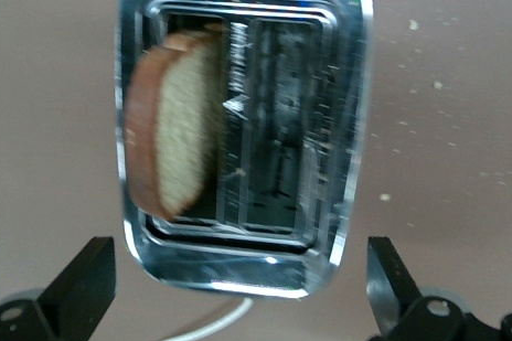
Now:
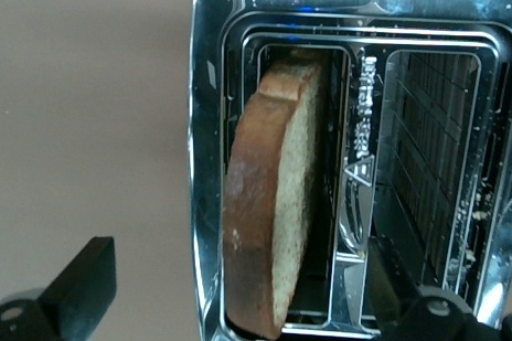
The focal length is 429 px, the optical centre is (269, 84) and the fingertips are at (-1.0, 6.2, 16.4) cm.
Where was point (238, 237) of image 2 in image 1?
[131, 134]
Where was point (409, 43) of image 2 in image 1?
[267, 15]
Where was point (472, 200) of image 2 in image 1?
[317, 131]
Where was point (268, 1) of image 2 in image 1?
out of view
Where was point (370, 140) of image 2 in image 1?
[245, 85]
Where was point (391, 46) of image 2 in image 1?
[254, 17]
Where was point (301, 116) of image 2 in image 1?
[192, 64]
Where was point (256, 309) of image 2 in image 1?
[143, 187]
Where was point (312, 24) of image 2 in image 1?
[200, 0]
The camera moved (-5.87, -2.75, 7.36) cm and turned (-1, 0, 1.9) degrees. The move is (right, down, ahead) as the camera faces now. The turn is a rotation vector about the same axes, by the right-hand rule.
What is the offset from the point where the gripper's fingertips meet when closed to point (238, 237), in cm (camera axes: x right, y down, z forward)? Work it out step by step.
Match in image 1: (131, 134)
Lens distortion: small
With the camera's turn undone = (131, 134) rotated by (1, 0, -1.9) degrees = (133, 131)
Disparity in y = 131 - 237 = -106 px
Pixels from centre = 131 - 84 = 47 px
Depth = (focal length * move down - pixels from centre * move ahead) / disparity = (429 * (-2.75) - 47 * 7.36) / (-106) = (-1179.75 - 345.92) / (-106) = -1525.67 / (-106) = 14.4 cm
Right of the camera = (x - centre x) * depth / focal length = (238 - 269) * 14.4 / 429 = -1.0 cm
Down from the camera = (y - centre y) * depth / focal length = (237 - 84) * 14.4 / 429 = 5.1 cm
Offset = (right, down, depth) - fingertips = (-1.0, 5.1, 14.4) - (-1.0, 6.2, 16.4) = (0.0, -1.1, -2.0) cm
Between the fingers? maybe
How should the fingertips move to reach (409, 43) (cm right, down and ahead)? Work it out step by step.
Match in image 1: (267, 15)
Lens distortion: small
With the camera's turn undone = (267, 15) rotated by (1, 0, -1.9) degrees = (265, 7)
Disparity in x = 265 - 409 = -144 px
Pixels from centre = 265 - 269 = -4 px
Depth = (focal length * move right - pixels from centre * move ahead) / disparity = (429 * (-5.87) - (-4) * 7.36) / (-144) = (-2518.23 - (-29.44)) / (-144) = -2488.79 / (-144) = 17.3 cm
Right of the camera = (x - centre x) * depth / focal length = (409 - 269) * 17.3 / 429 = 5.6 cm
Down from the camera = (y - centre y) * depth / focal length = (43 - 84) * 17.3 / 429 = -1.7 cm
Offset = (right, down, depth) - fingertips = (5.6, -1.7, 17.3) - (-1.0, 6.2, 16.4) = (6.6, -7.9, 0.9) cm
Between the fingers? no
